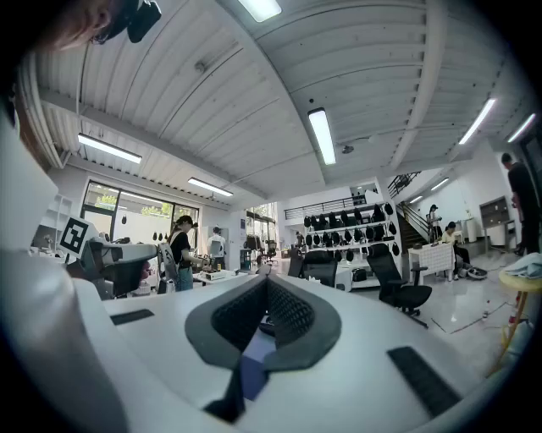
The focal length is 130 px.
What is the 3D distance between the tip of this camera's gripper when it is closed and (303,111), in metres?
2.031

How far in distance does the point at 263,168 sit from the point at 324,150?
143.8cm

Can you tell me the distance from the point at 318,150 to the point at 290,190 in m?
1.798

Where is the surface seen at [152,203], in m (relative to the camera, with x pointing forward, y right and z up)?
(3.077, -3.594, 0.299)

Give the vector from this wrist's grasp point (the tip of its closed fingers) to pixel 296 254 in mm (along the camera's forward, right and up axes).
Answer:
(1713, 403, -554)

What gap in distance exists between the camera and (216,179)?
10.375ft

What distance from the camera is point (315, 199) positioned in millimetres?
7609

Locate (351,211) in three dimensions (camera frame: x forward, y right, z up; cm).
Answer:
(255.4, 179.2, 4.9)

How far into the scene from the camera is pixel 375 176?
8.935 ft

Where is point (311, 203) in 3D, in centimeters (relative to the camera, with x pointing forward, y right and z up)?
(739.3, 245.4, 58.7)

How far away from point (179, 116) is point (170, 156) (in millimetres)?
788

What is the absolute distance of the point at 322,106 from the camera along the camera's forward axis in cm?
135.2

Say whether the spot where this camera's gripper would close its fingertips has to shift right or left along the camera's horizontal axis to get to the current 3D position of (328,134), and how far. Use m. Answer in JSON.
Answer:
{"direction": "right", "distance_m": 0.758}

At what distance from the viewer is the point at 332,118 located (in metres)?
1.523

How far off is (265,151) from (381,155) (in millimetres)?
2602

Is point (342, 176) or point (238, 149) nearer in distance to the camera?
point (238, 149)

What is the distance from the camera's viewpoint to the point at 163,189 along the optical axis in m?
3.064

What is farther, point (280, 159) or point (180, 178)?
point (180, 178)

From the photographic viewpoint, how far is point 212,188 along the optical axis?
2.794 m

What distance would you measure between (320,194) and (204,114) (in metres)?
7.690

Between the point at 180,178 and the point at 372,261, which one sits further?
the point at 180,178

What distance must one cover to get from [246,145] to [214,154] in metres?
0.677

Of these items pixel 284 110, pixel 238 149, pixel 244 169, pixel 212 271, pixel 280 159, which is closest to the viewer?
pixel 284 110

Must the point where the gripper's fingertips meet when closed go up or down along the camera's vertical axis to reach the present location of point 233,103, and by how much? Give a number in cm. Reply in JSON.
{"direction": "up", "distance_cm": 144.1}

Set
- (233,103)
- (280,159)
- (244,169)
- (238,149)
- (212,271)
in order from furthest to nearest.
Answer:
(244,169) → (280,159) → (238,149) → (212,271) → (233,103)

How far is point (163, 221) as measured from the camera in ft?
10.786

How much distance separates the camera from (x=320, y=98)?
123.6 cm
